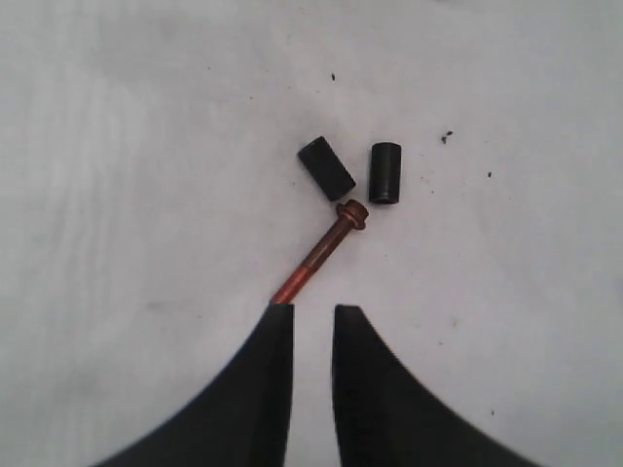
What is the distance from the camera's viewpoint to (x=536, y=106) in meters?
0.42

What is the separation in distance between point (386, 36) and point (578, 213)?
0.22 m

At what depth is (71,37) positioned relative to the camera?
25.3 centimetres

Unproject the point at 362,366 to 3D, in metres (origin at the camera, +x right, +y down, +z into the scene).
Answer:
(0.009, 0.027, 0.086)

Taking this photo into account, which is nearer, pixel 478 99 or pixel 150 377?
pixel 150 377

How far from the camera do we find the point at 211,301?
0.26m

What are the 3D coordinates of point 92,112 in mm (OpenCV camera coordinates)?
(-113, -52, 251)

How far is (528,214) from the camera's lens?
0.38 metres

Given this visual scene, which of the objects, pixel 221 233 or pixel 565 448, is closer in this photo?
pixel 221 233

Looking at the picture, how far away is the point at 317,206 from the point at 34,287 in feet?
0.51

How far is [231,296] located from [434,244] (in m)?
0.15

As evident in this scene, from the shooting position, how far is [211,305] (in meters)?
0.26

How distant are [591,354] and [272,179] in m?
0.29

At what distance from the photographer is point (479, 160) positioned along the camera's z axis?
37.2 centimetres

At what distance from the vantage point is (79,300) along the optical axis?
23.1 centimetres

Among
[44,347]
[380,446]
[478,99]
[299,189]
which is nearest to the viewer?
[380,446]

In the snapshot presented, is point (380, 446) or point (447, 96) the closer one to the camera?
point (380, 446)

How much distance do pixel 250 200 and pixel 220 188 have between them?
0.75 inches

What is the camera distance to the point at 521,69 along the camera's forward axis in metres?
0.42

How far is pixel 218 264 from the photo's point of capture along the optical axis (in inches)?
10.40

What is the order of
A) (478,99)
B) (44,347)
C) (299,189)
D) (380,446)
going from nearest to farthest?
(380,446)
(44,347)
(299,189)
(478,99)

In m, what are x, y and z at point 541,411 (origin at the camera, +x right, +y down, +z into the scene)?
(0.163, 0.141, 0.346)

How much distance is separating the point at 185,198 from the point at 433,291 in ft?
0.57
